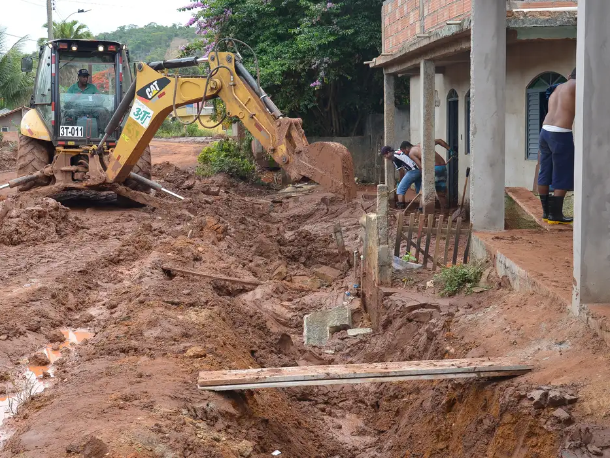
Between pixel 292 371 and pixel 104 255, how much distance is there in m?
5.95

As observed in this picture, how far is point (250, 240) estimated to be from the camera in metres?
12.5

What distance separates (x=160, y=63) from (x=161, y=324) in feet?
24.6

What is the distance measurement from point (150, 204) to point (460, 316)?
890 cm

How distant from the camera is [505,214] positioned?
31.6 ft

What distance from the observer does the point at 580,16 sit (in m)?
5.05

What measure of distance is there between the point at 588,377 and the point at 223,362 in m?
2.87

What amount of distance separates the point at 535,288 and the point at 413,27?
874 centimetres

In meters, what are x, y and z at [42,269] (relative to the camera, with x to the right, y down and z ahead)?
(-3.28, 0.50, 9.56)

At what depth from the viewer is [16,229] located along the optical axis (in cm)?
1149

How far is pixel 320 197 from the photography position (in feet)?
55.4

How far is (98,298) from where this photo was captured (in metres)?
8.71

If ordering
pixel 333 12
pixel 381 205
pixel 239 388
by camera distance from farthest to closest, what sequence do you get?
pixel 333 12 > pixel 381 205 > pixel 239 388

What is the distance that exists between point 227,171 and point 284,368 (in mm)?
16845

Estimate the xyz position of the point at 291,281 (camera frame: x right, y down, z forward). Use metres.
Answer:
(-0.19, 0.72, 10.53)

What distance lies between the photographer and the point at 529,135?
12215 mm

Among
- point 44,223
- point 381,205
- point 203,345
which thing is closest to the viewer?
point 203,345

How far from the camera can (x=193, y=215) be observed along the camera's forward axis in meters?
13.9

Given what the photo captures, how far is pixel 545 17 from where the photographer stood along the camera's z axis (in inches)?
395

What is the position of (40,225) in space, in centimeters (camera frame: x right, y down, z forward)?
(-409, -6, 1183)

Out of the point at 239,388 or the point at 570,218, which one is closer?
the point at 239,388

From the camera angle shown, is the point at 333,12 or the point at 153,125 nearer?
the point at 153,125

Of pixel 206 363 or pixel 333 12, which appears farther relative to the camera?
pixel 333 12
